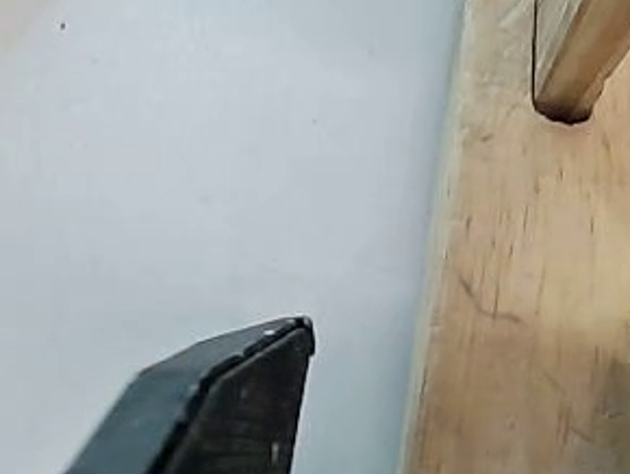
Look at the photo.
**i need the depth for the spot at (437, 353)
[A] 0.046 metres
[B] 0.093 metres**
B

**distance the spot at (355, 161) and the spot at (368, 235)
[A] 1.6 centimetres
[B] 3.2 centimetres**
A

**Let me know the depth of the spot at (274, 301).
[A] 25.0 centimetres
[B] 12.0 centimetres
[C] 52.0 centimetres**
B

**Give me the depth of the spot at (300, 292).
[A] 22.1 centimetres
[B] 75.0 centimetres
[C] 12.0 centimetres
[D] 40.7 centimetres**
C

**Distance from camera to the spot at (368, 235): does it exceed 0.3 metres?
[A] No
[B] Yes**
A

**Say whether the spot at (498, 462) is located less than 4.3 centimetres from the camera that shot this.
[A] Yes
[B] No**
B

